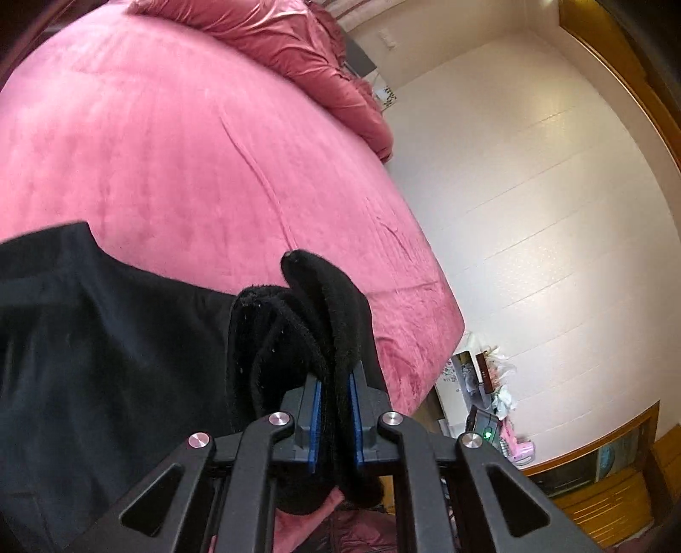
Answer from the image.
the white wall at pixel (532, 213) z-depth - 144.3cm
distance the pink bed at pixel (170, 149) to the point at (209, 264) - 17.2cm
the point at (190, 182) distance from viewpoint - 25.1cm
